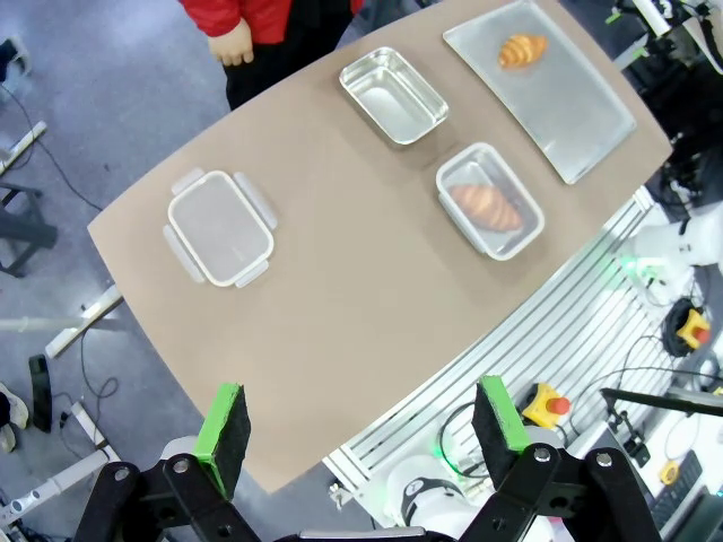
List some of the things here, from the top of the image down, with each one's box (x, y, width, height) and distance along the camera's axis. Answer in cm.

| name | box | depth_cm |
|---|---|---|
| silver metal tray | [443, 0, 193, 184] | 75.9 |
| croissant | [498, 34, 50, 35] | 72.0 |
| silver metal tray | [340, 47, 108, 100] | 72.5 |
| clear plastic container | [436, 142, 109, 119] | 70.9 |
| white container lid | [168, 171, 107, 116] | 67.2 |
| black stool | [0, 183, 58, 95] | 133.1 |
| croissant | [450, 185, 73, 46] | 67.0 |
| black keyboard | [651, 451, 52, 80] | 79.5 |

